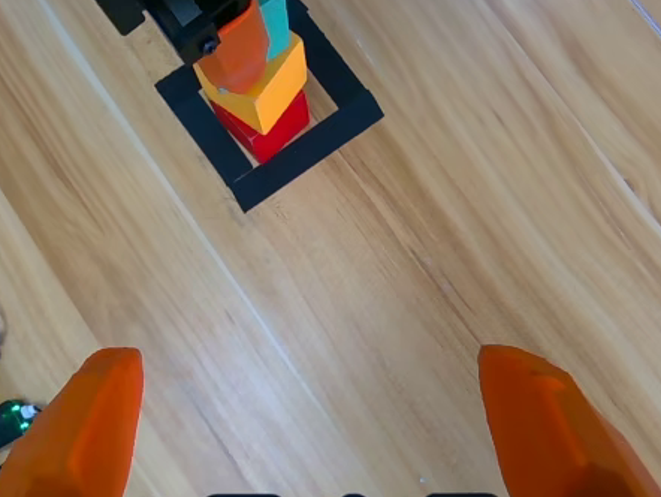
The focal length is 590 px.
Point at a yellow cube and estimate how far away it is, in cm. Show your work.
Pixel: (260, 105)
Edge pixels: (218, 104), (307, 74)
Size in the image = sqrt((307 - 218)^2 + (104 - 74)^2) = 94 px
Actual size ≈ 4.9 cm
Distance from the camera = focal length * actual size / size in the image = 590 * 4.9 / 94 = 30.8 cm
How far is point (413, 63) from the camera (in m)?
0.350
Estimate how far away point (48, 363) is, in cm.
36.3
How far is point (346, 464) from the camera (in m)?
0.342
